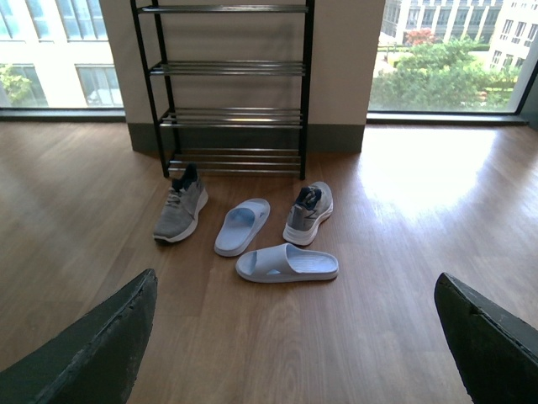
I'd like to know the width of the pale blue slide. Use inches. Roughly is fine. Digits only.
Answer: 4
